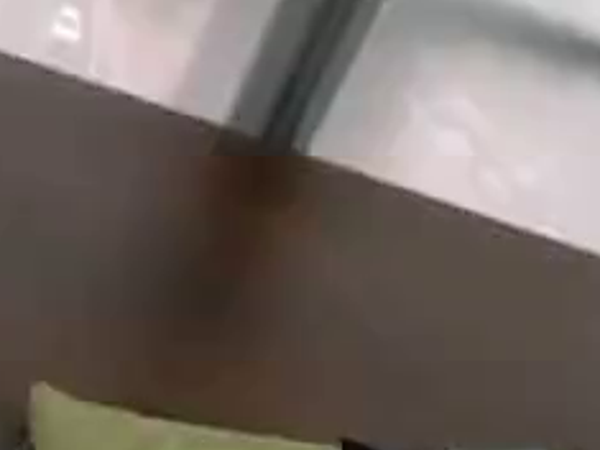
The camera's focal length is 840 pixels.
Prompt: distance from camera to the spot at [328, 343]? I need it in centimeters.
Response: roughly 50.1 cm

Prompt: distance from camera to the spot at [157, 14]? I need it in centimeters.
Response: roughly 84.9 cm

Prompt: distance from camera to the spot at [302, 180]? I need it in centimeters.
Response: roughly 67.6 cm

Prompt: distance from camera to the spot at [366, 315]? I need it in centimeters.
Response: roughly 54.5 cm

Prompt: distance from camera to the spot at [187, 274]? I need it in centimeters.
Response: roughly 49.8 cm

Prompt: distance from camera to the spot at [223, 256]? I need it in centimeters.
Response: roughly 53.2 cm

